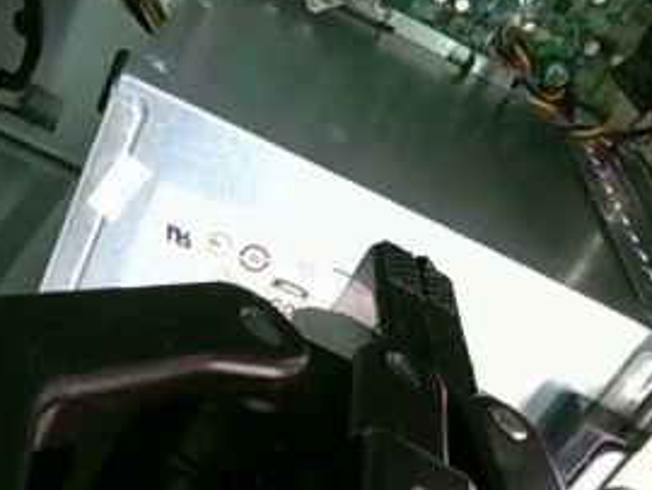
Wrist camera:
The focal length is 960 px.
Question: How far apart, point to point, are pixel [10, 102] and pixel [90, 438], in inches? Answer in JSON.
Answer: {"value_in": 11.4}

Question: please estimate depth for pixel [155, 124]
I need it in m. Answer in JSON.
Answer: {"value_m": 0.202}

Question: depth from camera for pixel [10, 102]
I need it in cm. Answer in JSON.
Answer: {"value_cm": 35.8}

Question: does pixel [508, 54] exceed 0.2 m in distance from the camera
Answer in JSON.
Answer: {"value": true}

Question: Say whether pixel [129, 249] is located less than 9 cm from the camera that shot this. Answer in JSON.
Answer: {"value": false}

